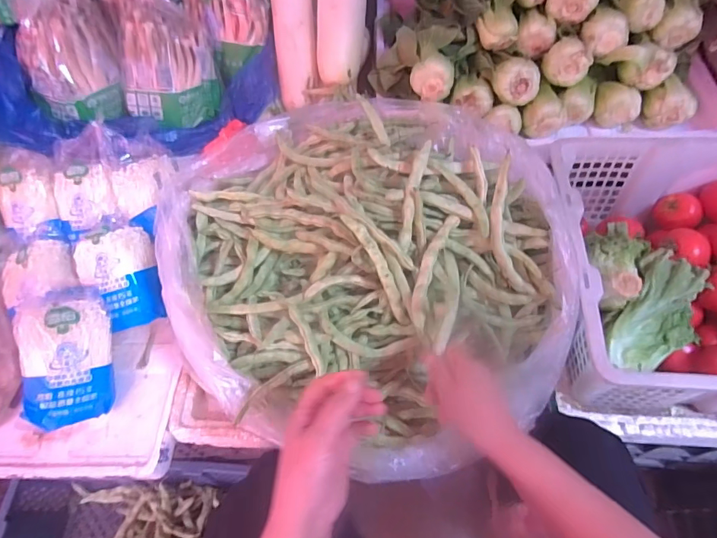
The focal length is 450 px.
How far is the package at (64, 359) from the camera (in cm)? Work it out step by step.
Endpoints: (64, 290), (63, 427)
Physical size ≈ 17.9 cm
Size in pixels = √((64 − 63)² + (427 − 290)²) = 137 px
Depth = focal length × physical size / size in pixels = 450 × 17.9 / 137 = 58.8 cm
